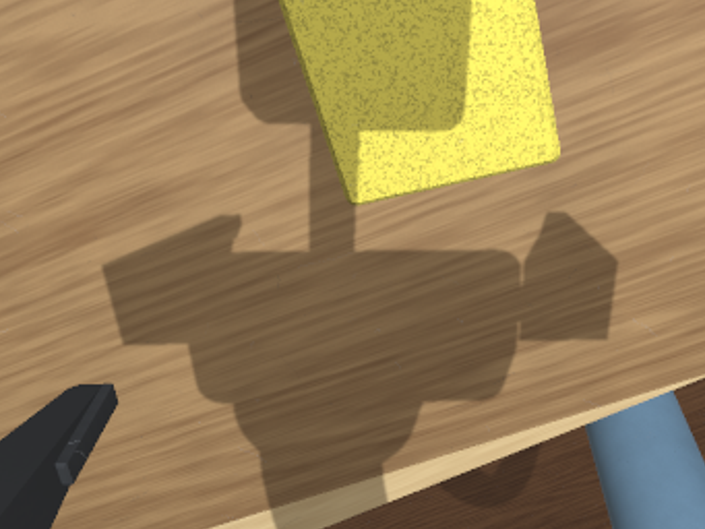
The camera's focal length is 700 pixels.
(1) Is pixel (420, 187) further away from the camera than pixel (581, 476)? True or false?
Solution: false
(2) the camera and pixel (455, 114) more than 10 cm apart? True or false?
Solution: true
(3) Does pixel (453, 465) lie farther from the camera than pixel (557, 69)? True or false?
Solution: true
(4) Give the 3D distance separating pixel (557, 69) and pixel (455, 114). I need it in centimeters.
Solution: 4.7
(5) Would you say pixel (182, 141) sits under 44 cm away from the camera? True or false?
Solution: true
